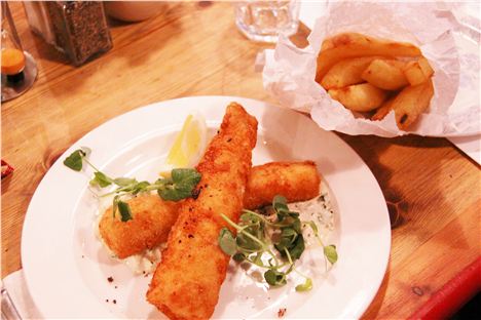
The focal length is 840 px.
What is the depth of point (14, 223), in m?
0.645
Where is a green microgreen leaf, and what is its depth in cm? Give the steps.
Location: (179, 185)
Opposite edges: (159, 195), (199, 173)
Apparent span = √((199 - 159)² + (195 - 173)²) = 46 px
True span ≈ 3.3 cm
Depth = focal length × true span / apparent span = 840 × 3.3 / 46 = 60.3 cm
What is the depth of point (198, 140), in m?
0.665
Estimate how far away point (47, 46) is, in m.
0.812
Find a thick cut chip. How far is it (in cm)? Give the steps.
Location: (359, 49)
Opposite edges: (318, 55), (417, 47)
Apparent span = √((417 - 318)² + (55 - 47)²) = 99 px
True span ≈ 7.9 cm
Depth = focal length × true span / apparent span = 840 × 7.9 / 99 = 67.0 cm
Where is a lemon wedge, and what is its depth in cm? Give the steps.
Location: (187, 145)
Opposite edges: (165, 176), (202, 117)
Apparent span = √((202 - 165)² + (176 - 117)²) = 70 px
True span ≈ 5.5 cm
Depth = focal length × true span / apparent span = 840 × 5.5 / 70 = 66.0 cm
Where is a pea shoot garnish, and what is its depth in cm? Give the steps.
Location: (135, 187)
Opposite edges: (64, 163), (192, 192)
Apparent span = √((192 - 64)² + (192 - 163)²) = 131 px
True span ≈ 9.5 cm
Depth = focal length × true span / apparent span = 840 × 9.5 / 131 = 60.9 cm
